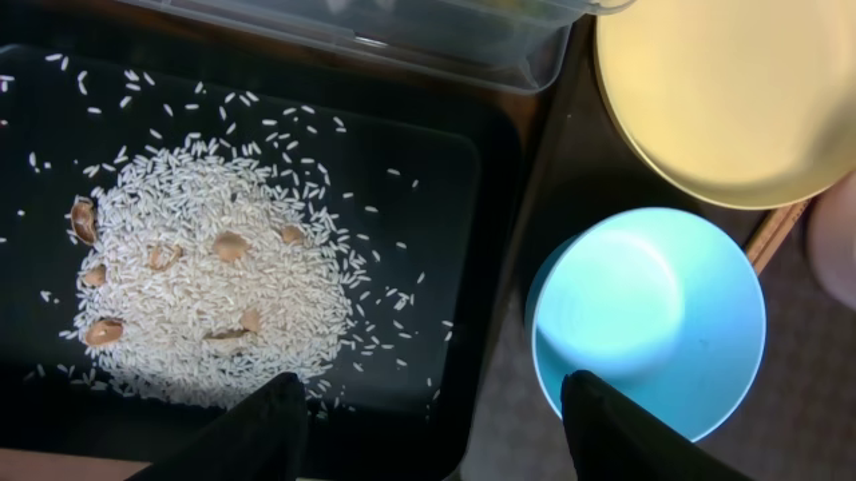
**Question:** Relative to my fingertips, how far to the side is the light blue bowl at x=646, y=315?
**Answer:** The side-to-side move that centers the gripper on the light blue bowl is 5.0 inches to the right.

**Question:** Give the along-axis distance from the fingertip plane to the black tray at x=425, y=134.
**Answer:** The approach-axis offset between the TCP and the black tray is 6.6 inches.

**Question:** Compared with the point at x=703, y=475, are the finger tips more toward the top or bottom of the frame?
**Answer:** The finger tips are nearer the top of the frame than the point at x=703, y=475.

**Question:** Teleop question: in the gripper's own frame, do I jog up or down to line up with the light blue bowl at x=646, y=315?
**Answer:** In the tool frame, the vertical direction toward the light blue bowl at x=646, y=315 is down.

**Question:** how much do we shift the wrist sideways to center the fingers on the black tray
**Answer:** In the left-right direction, the black tray is displaced from the claw by 0.1 inches to the left.

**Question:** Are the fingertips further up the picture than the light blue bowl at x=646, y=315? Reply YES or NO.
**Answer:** NO.

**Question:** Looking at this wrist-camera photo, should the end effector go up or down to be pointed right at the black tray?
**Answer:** For the jaws to point directly at the black tray, the camera frame direction is up.

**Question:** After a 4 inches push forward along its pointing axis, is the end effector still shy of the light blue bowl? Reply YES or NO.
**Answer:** YES.

